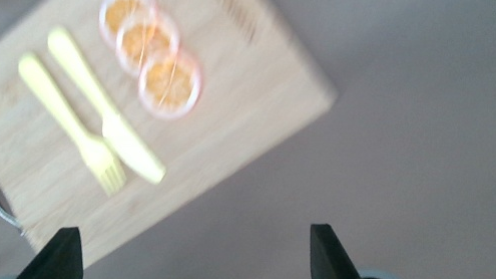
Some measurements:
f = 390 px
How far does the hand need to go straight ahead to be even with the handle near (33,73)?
0.217 meters.
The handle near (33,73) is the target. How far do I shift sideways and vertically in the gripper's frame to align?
Left 0.169 meters / up 0.051 meters.
